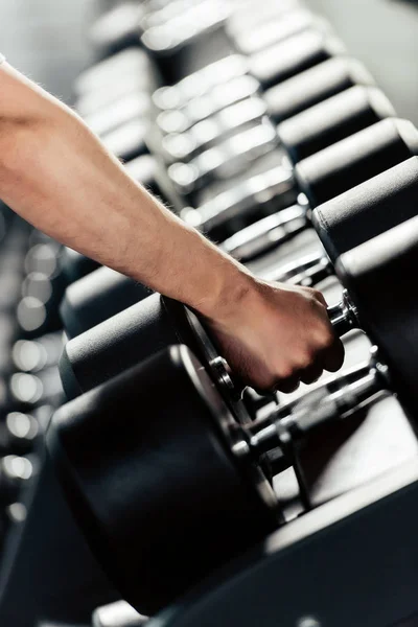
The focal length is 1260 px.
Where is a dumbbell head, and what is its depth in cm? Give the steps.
Pixel: (160, 479)
Opposite edges: (126, 372), (193, 583)
Span in pixels = √((193 − 126)² + (583 − 372)²) = 221 px
Actual span ≈ 16.0 cm
Distance from the camera = focal length × actual span / span in pixels = 1260 × 16.0 / 221 = 91.2 cm
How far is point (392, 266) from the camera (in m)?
0.927
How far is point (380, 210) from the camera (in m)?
1.035
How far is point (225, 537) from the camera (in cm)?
91.6
